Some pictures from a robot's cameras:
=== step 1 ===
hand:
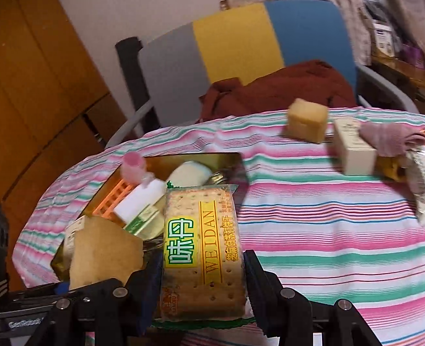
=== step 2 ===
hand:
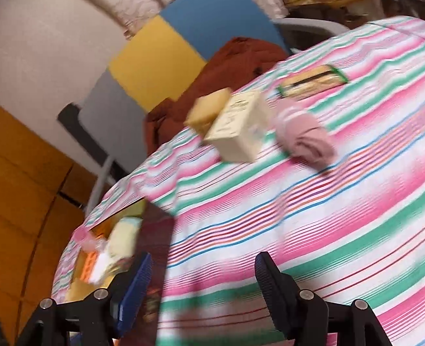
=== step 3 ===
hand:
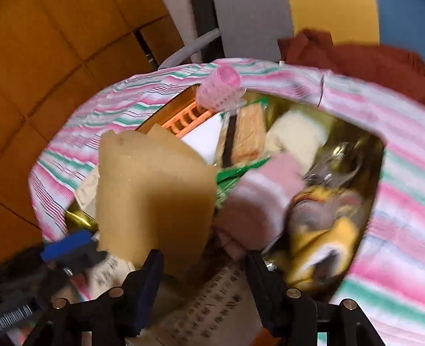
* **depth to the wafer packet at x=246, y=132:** 0.196 m.
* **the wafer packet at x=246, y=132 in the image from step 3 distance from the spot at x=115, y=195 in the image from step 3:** 0.136 m.
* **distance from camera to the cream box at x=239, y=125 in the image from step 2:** 0.228 m.
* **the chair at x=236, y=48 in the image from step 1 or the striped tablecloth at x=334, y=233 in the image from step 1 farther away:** The chair.
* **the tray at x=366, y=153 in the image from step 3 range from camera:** 0.157 m.
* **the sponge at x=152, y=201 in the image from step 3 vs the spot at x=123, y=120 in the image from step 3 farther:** The spot at x=123, y=120 in the image from step 3.
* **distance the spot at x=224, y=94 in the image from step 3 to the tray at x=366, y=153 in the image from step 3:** 0.163 m.
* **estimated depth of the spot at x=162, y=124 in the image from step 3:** 0.287 m.
